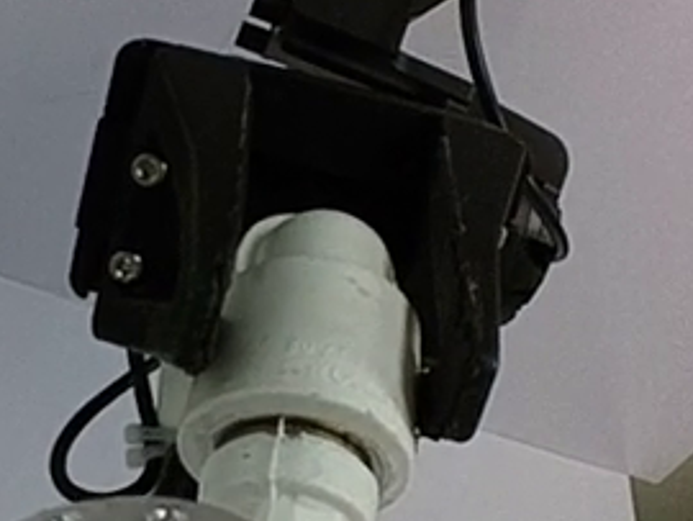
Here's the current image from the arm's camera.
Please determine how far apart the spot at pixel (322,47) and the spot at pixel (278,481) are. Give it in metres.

Approx. 0.179 metres.

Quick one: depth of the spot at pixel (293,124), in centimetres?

Approx. 18.6 centimetres.

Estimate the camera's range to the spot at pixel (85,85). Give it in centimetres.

Approx. 74.0 centimetres.

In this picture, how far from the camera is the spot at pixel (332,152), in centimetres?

Approx. 18.9 centimetres.

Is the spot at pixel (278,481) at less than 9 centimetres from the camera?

Nope.

